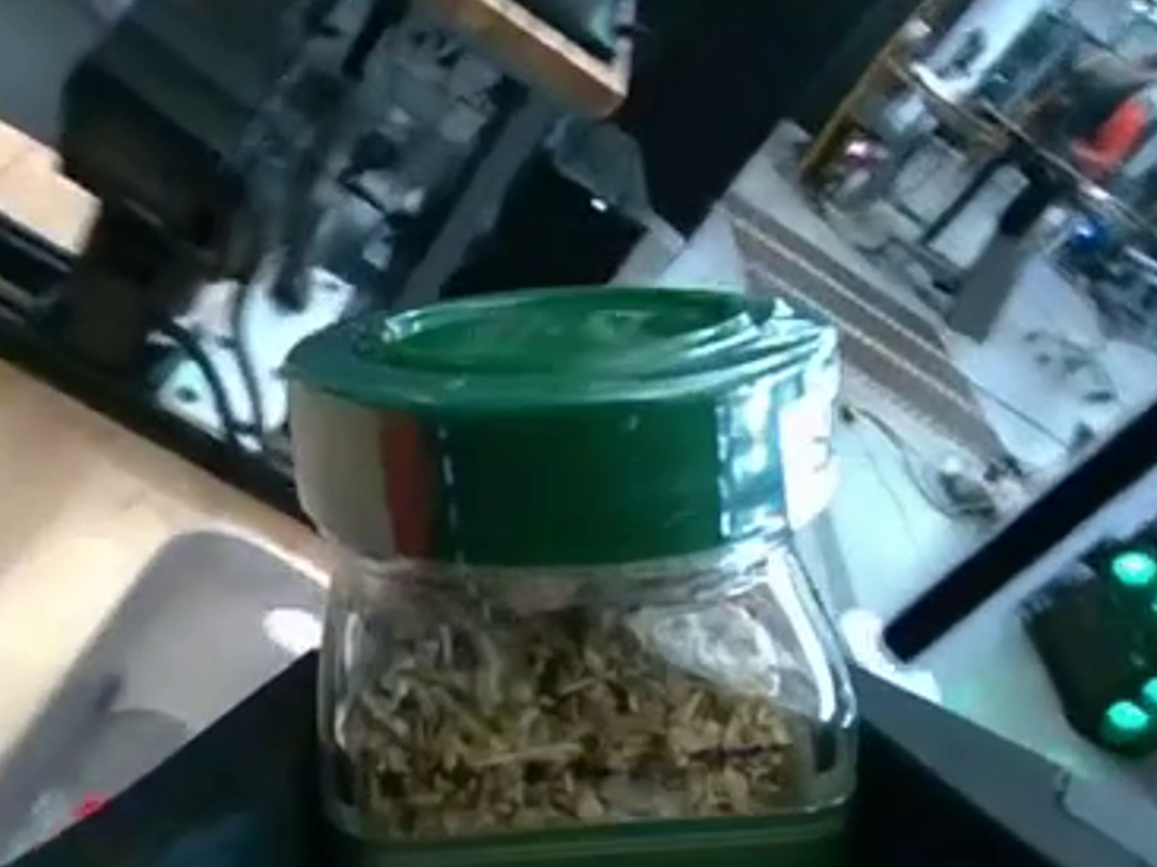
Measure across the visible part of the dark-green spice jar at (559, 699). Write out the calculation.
Real span ≈ 4.2 cm
Edges: (318, 716), (848, 680)
Span in the image = √((848 − 318)² + (716 − 680)²) = 531 px
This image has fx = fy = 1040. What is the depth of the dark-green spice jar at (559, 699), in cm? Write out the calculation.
Depth = focal length × real span ÷ span in the image = 1040 × 4.2 ÷ 531 = 8.2 cm
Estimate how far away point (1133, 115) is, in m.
4.081
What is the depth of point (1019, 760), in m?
0.079
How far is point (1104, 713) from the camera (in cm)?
327.7
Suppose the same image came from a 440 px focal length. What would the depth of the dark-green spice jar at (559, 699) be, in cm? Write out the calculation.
Depth = focal length × real span ÷ span in the image = 440 × 4.2 ÷ 531 = 3.5 cm
